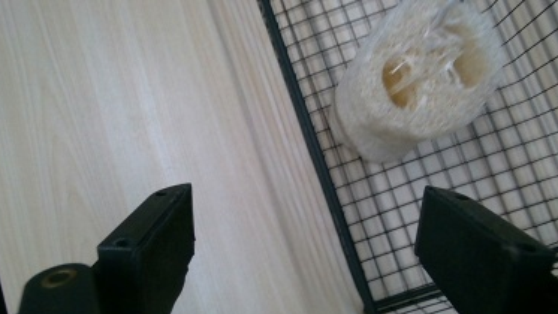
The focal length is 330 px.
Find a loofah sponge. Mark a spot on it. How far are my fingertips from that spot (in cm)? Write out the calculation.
Where the fingertips would meet: at (298, 198), depth ~ 11.2 cm
Loofah sponge: at (422, 77), depth ~ 14.2 cm
Forward = object depth - fingertip depth = 14.2 - 11.2 = 3.0 cm
Right of the fingertips ~ 5.7 cm
Down from the fingertips ~ -5.1 cm
Total distance = sqrt(forward**2 + right**2 + down**2) = sqrt(3.0**2 + 5.7**2 + (-5.1)**2) = 8.2 cm
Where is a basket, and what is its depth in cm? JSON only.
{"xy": [512, 160], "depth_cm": 21.2}
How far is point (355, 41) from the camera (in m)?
0.227
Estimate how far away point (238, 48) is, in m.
0.234
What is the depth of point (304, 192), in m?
0.222
